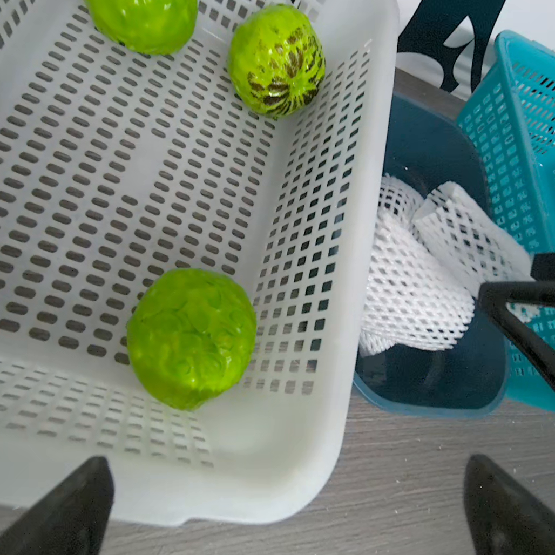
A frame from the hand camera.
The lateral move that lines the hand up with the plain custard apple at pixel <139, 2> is 9.0cm to the left.
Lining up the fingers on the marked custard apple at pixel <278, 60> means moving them 0.1cm to the left and 9.8cm up.
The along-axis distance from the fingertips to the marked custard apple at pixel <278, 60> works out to 23.3cm.
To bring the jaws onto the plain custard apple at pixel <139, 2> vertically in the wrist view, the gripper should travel 12.8cm up.
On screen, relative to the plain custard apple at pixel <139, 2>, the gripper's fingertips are lower.
